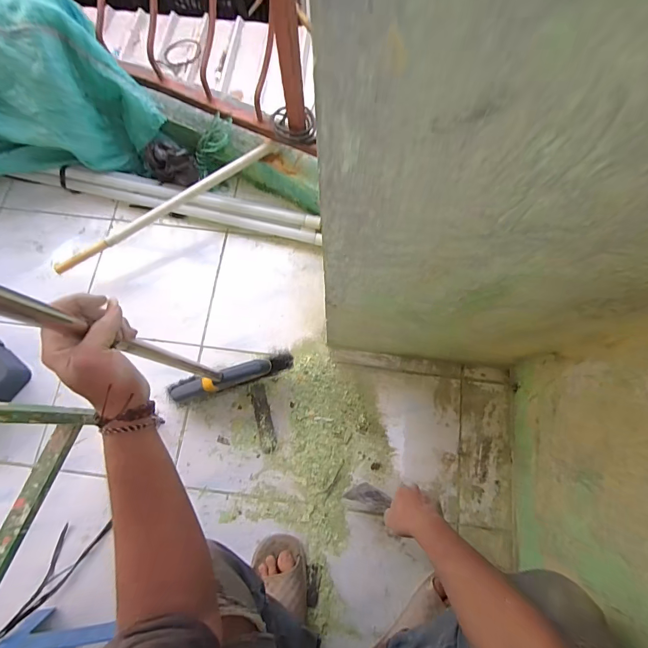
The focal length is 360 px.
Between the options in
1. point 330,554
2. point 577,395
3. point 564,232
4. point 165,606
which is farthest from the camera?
point 330,554

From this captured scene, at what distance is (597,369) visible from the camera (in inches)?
21.80

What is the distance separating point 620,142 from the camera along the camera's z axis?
0.189m

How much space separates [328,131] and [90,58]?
873 mm

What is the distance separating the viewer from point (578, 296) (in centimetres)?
39.2

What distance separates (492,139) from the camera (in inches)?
7.70

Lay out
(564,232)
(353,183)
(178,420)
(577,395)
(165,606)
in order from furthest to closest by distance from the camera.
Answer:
(178,420) > (577,395) > (165,606) > (564,232) > (353,183)

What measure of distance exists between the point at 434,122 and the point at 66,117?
0.943m

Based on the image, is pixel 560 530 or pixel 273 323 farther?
pixel 273 323

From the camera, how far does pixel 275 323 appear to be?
0.840m

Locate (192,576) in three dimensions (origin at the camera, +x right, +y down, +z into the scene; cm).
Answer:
(-12.3, 23.7, 33.4)

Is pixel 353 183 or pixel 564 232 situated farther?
pixel 564 232

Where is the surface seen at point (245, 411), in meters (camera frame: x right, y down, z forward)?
(-0.177, 0.196, 0.800)

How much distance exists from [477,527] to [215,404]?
2.021 ft

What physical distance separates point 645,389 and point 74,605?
1.108 m

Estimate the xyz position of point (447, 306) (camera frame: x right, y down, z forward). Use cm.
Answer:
(16.4, -2.4, 47.1)

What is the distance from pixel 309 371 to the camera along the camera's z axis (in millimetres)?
812

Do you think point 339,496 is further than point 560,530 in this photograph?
Yes

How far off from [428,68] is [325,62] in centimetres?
4.7

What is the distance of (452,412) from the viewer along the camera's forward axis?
2.610 ft

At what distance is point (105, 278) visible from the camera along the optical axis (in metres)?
0.904

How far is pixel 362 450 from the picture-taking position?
2.550ft

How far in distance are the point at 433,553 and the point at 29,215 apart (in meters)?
1.212
